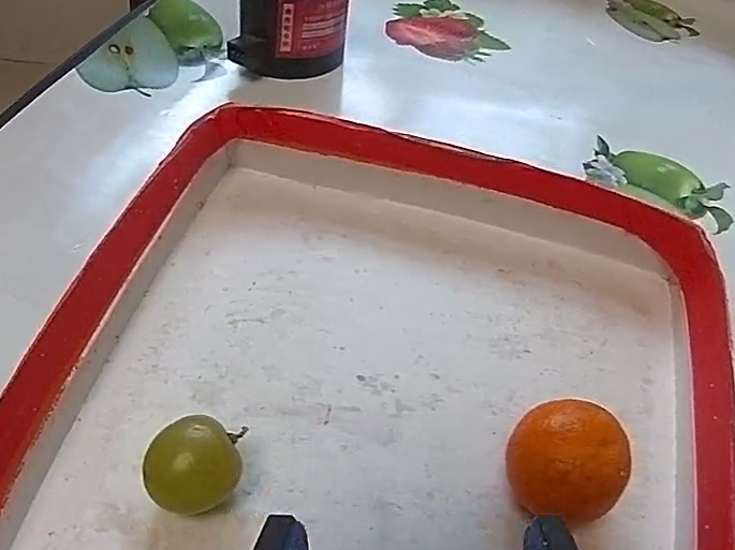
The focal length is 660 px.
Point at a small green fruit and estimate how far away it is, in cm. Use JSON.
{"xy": [192, 464], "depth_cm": 16.5}
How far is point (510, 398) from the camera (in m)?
0.22
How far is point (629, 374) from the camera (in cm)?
22.9
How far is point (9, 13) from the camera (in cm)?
146.1
